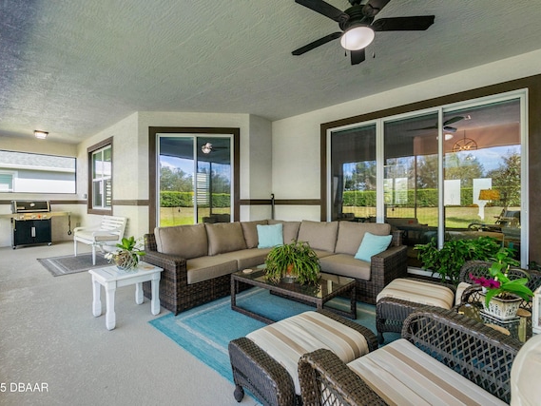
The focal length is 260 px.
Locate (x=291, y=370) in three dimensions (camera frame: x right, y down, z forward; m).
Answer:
(0.10, 0.82, 1.28)

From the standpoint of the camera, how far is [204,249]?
11.8 ft

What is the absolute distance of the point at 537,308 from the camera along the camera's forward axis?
1352mm

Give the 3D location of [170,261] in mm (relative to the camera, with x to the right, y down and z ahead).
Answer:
(-1047, 619, 2779)

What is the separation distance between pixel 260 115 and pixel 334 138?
1576 millimetres

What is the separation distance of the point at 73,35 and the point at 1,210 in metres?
6.45

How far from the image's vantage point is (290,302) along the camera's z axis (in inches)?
118

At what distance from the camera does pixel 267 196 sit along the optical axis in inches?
220

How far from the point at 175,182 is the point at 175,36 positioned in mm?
3005

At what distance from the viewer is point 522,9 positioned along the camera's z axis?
2.28 meters

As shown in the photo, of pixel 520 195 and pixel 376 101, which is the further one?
pixel 376 101

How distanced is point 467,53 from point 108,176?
23.1 feet

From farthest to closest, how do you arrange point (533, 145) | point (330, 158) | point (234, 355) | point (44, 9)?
1. point (330, 158)
2. point (533, 145)
3. point (44, 9)
4. point (234, 355)

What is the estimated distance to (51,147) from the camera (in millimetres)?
7436

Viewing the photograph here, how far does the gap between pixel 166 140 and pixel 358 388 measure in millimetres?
5255

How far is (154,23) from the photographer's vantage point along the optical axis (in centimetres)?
254

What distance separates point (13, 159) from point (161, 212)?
4931mm

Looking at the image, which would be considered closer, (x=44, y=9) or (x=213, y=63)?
(x=44, y=9)

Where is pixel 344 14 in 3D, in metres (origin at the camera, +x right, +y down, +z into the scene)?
(0.57, -1.45, 2.00)

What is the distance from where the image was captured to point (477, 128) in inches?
135

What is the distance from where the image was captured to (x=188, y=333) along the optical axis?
2376 mm

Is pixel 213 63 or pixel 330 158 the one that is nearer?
pixel 213 63

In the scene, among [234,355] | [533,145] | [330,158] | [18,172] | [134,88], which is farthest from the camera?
[18,172]
